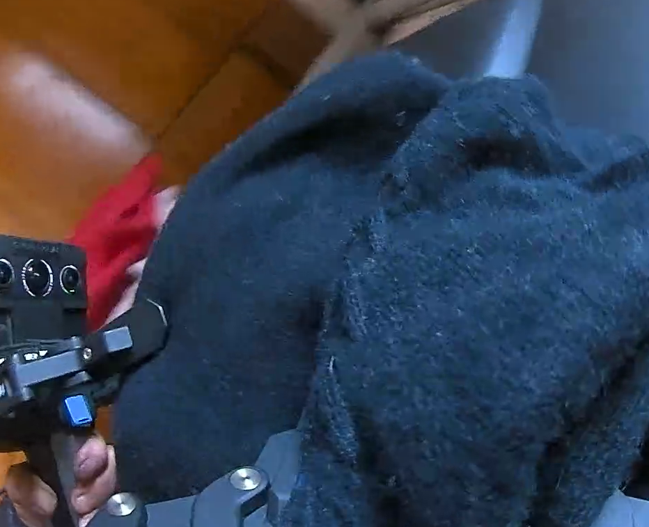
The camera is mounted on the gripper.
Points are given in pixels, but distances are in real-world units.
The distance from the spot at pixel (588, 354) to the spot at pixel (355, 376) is 4.5 centimeters.
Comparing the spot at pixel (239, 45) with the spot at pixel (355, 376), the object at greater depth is the spot at pixel (239, 45).
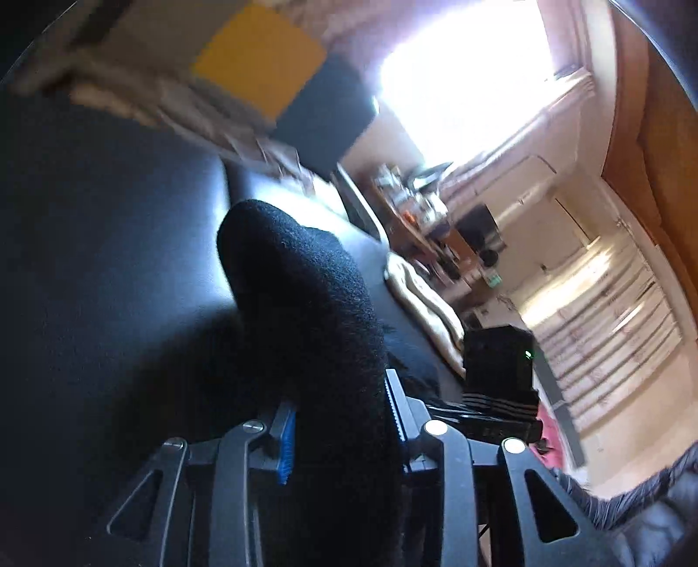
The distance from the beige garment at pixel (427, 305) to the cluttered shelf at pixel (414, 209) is 109.4 centimeters.
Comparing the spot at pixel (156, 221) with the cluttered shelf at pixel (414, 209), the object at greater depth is the cluttered shelf at pixel (414, 209).
